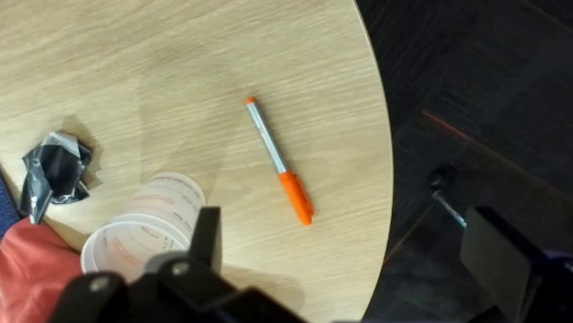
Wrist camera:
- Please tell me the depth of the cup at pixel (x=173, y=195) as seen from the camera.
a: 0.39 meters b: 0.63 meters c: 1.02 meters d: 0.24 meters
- a
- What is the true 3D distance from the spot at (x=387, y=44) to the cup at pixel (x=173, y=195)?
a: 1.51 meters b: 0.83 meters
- b
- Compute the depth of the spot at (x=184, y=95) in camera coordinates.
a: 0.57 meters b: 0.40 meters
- b
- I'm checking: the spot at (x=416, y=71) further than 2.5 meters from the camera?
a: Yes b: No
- b
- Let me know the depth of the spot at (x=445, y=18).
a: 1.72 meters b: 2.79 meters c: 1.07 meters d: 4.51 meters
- c
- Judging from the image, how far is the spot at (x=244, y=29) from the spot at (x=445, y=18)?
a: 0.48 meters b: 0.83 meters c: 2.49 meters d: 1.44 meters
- b
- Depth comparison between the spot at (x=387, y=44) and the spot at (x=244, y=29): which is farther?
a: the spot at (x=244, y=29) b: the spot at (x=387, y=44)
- b
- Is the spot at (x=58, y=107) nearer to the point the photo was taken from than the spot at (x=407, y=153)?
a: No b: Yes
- b
